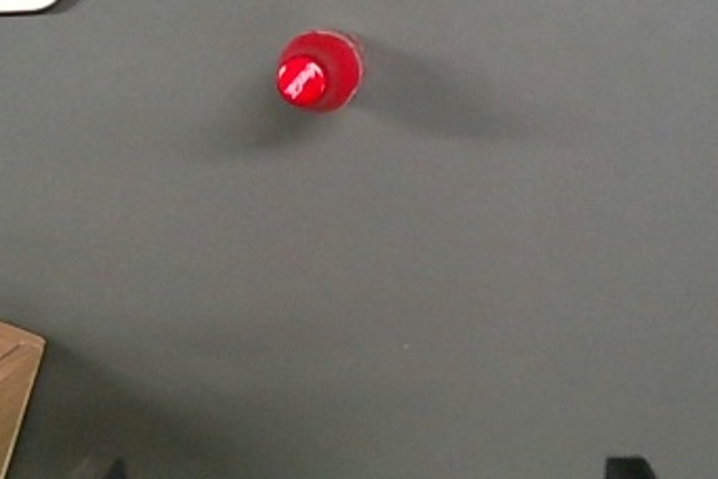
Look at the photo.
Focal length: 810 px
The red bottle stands 160 mm high.
